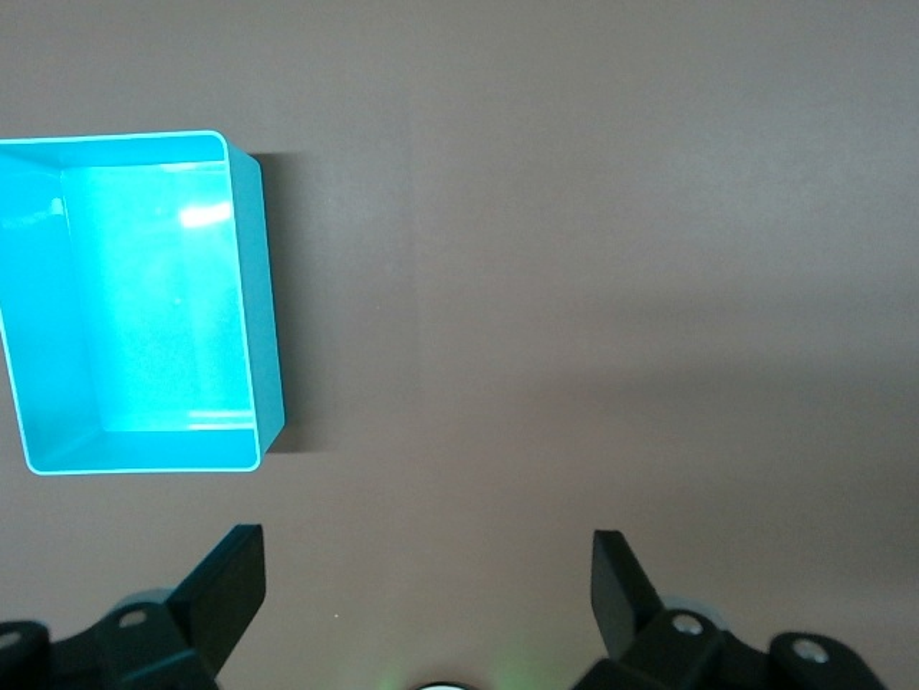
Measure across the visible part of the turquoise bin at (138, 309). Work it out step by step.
Real size ≈ 32.5 cm
Edges: (131, 135), (146, 471)
Size in the image = √((146 - 131)² + (471 - 135)²) = 336 px
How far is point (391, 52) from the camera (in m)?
0.564
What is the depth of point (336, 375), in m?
0.631
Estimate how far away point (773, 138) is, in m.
0.569
